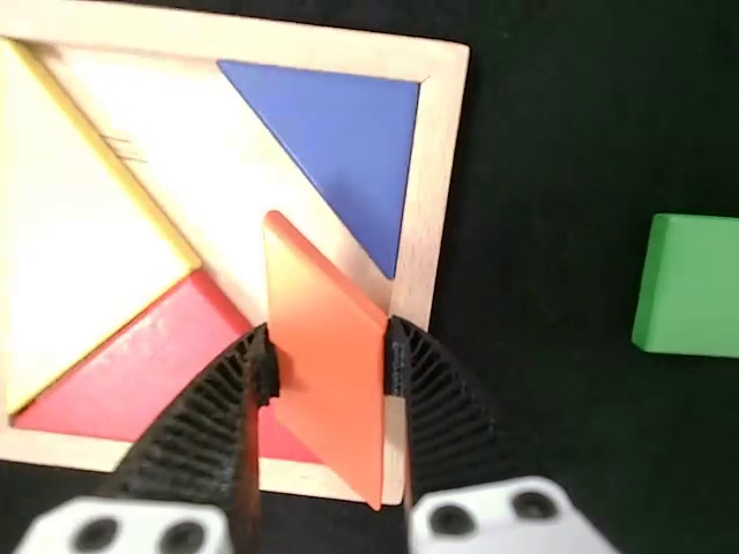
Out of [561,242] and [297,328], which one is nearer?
[297,328]

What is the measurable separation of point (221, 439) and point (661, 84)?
0.128m

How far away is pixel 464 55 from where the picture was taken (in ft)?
0.398

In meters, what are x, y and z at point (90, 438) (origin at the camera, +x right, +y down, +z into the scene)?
(-0.075, 0.046, 0.144)

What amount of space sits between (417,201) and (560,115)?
0.136ft

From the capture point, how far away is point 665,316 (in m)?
0.131

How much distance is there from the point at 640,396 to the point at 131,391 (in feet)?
0.451

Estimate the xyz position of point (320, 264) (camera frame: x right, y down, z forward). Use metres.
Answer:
(-0.009, -0.001, 0.107)

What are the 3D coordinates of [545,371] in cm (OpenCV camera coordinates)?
(5.0, 2.8, 14.3)

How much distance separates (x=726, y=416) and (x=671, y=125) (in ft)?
0.264

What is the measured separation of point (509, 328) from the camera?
14.1 centimetres

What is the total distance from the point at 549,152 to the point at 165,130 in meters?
0.096

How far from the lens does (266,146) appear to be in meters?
0.132

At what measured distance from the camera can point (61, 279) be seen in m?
0.135

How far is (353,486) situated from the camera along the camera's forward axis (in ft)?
0.431

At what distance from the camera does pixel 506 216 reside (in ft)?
0.444

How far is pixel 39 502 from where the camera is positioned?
6.13 inches

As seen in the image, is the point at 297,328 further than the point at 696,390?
No

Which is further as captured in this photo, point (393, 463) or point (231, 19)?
point (393, 463)

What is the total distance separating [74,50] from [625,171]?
0.140 m

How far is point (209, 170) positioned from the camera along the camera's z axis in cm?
13.4
